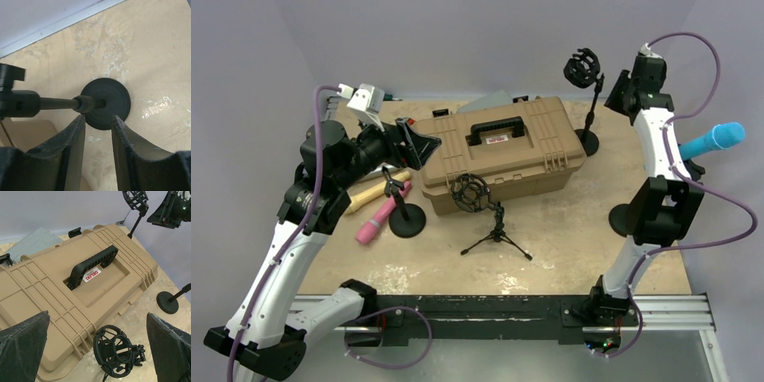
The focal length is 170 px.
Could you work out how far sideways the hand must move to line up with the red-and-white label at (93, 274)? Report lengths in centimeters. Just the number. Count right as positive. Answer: -2.6
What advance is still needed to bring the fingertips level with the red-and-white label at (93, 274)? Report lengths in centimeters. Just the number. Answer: 22.7
